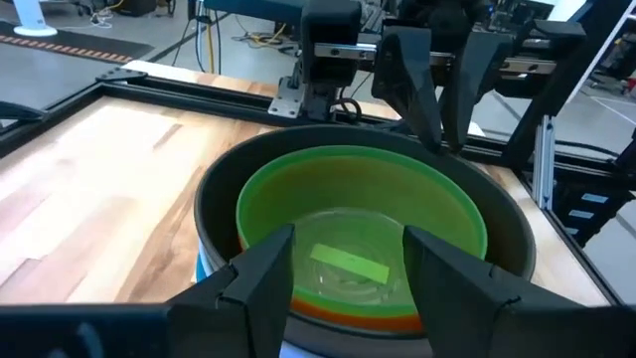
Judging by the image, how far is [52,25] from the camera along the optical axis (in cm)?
314.6

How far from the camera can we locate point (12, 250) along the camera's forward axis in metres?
0.287

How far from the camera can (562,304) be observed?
57 mm

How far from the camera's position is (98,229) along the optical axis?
32.1 centimetres

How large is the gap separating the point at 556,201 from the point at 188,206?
633 mm

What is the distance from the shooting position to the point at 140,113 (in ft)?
1.675

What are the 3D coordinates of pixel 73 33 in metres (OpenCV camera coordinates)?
(-2.393, -1.436, 3.072)

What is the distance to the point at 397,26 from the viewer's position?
203 mm

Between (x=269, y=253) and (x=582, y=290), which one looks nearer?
(x=269, y=253)

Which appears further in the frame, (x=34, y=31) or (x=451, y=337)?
(x=34, y=31)

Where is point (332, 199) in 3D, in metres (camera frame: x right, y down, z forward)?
(0.007, 0.011, 0.198)

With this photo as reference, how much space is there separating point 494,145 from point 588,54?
0.190 metres

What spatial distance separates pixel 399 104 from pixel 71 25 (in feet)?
13.981

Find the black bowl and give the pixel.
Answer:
[215,203]

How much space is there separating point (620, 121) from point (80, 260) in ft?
14.961

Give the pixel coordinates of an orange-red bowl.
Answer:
(348, 321)

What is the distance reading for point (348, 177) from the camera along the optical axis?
197 mm

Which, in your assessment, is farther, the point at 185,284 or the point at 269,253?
the point at 185,284

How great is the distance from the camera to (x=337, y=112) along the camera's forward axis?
576 mm
